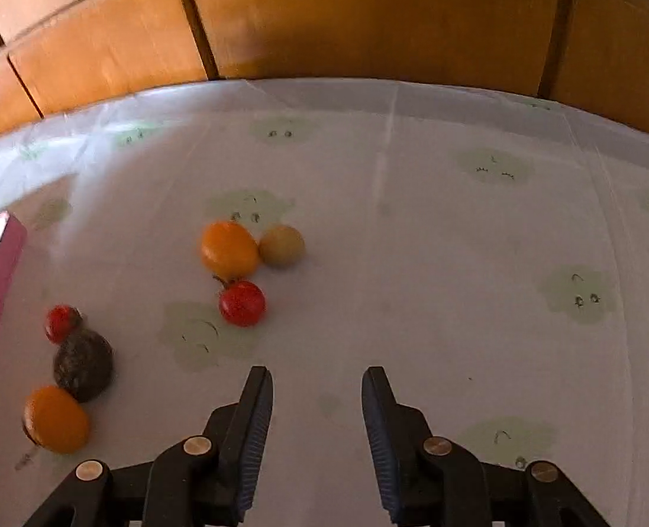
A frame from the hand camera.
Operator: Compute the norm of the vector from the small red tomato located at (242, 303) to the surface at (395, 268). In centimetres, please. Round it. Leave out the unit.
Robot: 9
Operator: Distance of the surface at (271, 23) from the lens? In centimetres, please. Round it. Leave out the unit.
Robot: 32
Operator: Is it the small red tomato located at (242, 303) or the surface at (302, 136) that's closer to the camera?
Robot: small red tomato located at (242, 303)
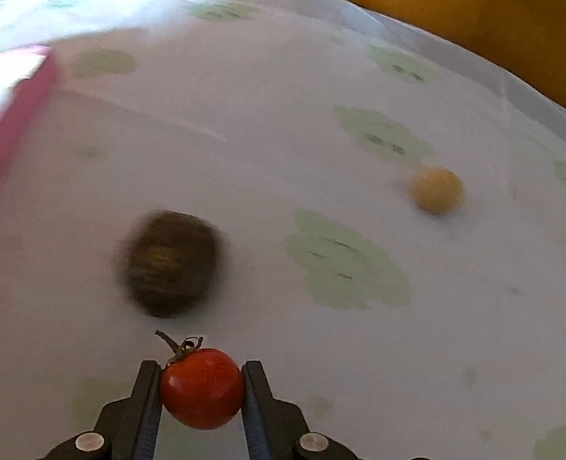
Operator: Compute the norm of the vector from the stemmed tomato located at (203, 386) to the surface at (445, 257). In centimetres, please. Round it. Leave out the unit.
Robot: 14
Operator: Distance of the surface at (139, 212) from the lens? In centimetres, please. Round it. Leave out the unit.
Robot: 18
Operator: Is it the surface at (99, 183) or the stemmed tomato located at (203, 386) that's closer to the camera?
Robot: stemmed tomato located at (203, 386)
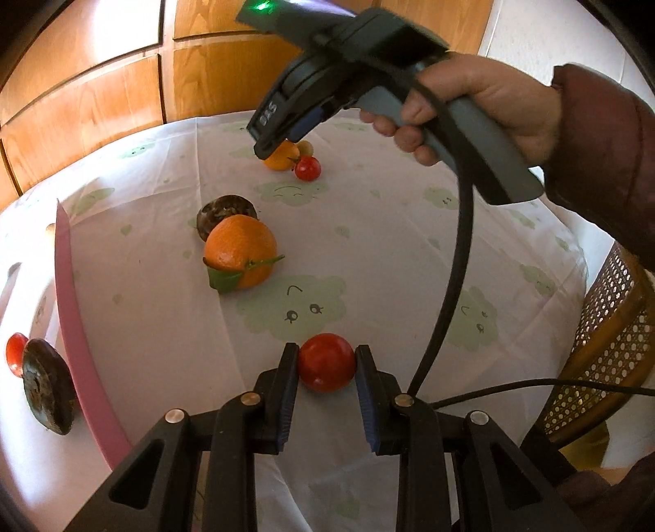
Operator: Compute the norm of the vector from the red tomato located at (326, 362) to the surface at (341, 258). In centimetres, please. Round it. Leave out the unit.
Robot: 9
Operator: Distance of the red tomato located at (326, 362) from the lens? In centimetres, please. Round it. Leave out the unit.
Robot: 11
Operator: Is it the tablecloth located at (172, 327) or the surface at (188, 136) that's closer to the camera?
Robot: tablecloth located at (172, 327)
